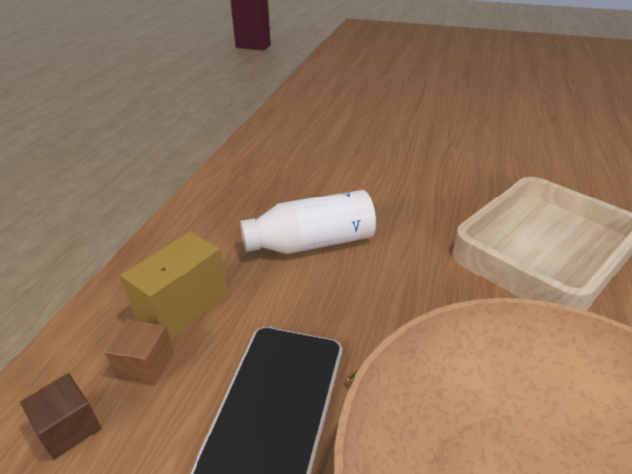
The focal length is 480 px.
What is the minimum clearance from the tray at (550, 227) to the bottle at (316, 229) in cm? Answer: 7.8
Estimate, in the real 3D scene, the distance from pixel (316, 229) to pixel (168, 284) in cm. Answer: 15.0
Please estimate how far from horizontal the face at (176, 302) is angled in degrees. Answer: 90
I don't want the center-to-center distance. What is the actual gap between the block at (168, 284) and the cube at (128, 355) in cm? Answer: 0.6
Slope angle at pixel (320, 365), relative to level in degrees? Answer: 0
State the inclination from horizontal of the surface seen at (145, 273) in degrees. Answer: 0
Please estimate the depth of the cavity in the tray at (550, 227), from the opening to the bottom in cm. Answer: 2.1
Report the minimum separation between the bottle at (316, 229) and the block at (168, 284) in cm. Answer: 4.0
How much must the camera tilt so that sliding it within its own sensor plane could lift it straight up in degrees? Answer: 38
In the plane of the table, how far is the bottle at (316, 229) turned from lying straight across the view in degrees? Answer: 17
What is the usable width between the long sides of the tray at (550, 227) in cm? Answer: 11.2
